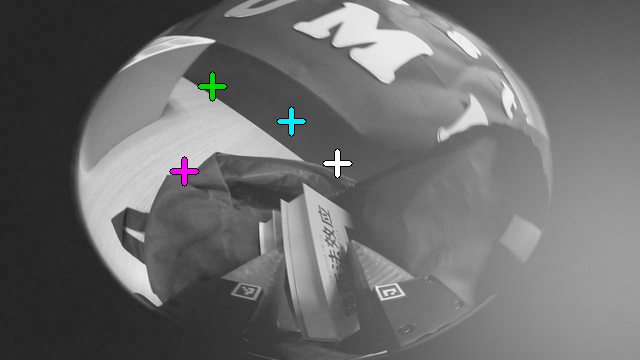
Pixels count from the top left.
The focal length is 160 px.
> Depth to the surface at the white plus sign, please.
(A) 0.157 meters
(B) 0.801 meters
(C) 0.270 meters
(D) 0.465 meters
D
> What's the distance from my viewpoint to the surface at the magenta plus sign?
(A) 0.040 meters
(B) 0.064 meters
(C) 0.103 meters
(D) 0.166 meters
D
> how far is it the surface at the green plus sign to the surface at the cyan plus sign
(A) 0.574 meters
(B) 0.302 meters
B
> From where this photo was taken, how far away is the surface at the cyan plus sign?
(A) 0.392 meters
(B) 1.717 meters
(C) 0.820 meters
A
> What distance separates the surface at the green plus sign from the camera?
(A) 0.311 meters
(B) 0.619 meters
A
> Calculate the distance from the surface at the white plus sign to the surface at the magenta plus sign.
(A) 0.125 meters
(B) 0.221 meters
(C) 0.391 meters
C
